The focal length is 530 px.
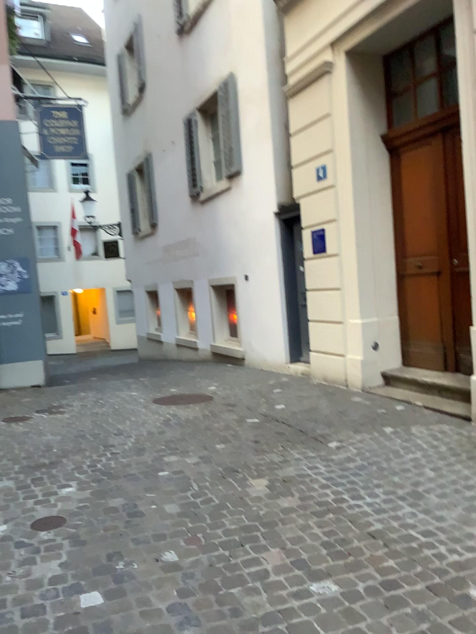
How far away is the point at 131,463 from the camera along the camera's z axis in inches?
146

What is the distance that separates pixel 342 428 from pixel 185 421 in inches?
56.3

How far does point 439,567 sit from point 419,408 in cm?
260

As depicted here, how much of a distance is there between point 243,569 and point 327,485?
107 cm

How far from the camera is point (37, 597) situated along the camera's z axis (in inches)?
85.2

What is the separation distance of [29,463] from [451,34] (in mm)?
4623

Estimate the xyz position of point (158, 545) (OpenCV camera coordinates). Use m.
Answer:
(-0.38, 1.14, 2.56)

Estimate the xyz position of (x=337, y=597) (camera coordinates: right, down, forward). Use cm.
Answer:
(41, 116, 213)

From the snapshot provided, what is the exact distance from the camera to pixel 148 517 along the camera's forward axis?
2855mm

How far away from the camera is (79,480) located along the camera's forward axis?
11.1 feet

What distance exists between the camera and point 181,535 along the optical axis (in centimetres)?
266

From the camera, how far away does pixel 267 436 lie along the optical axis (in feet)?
14.2

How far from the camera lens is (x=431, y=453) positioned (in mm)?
3764

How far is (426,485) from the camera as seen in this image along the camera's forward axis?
3.23m

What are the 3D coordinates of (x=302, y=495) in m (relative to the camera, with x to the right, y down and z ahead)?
(0.39, 1.10, 3.13)

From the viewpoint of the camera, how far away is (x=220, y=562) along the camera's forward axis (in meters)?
2.40
